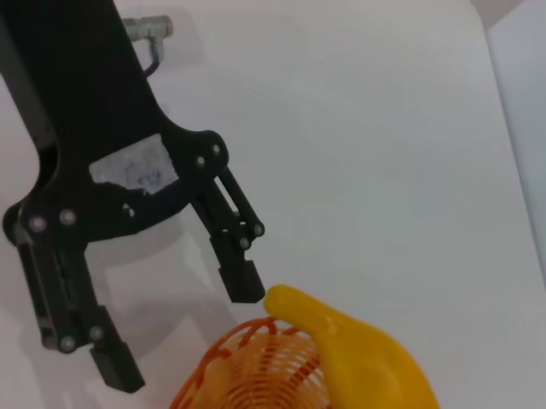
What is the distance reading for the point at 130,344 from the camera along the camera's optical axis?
9.90 inches

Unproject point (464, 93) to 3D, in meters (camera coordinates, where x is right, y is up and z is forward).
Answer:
(0.177, 0.107, 0.495)

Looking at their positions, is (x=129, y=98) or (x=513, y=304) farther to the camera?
(x=513, y=304)

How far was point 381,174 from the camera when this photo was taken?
0.391 metres

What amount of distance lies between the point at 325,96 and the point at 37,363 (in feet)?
0.876

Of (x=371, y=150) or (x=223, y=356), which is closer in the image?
(x=223, y=356)

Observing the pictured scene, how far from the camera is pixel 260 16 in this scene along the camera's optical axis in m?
0.399

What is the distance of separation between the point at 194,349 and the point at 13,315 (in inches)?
3.39

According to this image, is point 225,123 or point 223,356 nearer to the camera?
point 223,356

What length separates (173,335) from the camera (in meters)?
0.263

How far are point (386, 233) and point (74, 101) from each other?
241mm

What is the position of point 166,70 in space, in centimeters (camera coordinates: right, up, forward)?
(-7.1, 8.7, 33.2)

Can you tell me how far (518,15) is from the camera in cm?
57.0

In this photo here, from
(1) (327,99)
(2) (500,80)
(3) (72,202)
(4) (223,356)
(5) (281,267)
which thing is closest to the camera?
(3) (72,202)

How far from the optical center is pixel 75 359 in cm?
23.7

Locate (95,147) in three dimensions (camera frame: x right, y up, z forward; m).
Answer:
(-0.065, 0.021, 0.186)

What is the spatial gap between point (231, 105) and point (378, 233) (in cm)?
13.5

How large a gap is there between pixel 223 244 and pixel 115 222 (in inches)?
2.17

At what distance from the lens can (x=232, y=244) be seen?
22.8 centimetres

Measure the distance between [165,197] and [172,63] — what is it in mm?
165

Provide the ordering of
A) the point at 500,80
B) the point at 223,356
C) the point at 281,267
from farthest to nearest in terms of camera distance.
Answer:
the point at 500,80 > the point at 281,267 > the point at 223,356

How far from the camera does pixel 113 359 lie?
186mm

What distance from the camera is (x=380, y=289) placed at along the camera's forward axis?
34.3 centimetres
